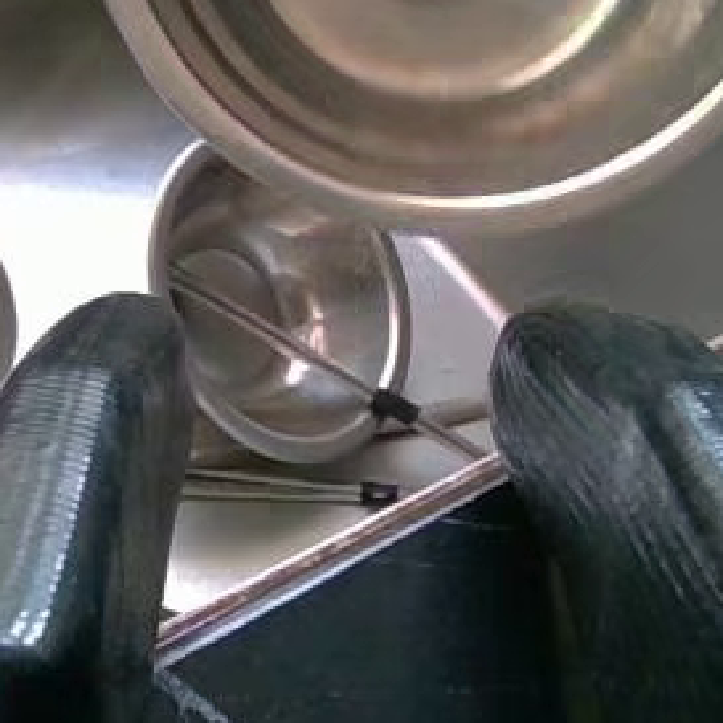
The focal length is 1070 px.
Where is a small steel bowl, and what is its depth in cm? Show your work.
Position in the image: (313, 271)
Edges: (149, 259), (401, 383)
Size in the image = √((401 - 149)² + (383 - 259)²) = 281 px
Physical size ≈ 11.2 cm
Depth = focal length · physical size / size in the image = 1070 · 11.2 / 281 = 42.6 cm
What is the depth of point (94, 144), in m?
0.482
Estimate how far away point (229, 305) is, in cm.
40.9
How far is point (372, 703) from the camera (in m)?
0.092
